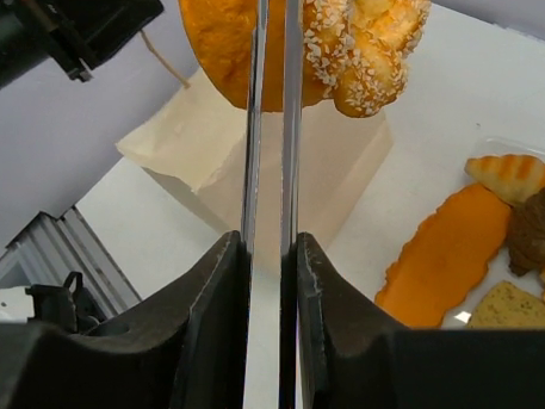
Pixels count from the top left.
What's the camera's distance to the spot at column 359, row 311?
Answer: roughly 8.4 centimetres
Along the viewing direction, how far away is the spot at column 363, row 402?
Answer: roughly 3.1 centimetres
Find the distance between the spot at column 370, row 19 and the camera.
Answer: roughly 20.9 centimetres
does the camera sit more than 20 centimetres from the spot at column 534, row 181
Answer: yes
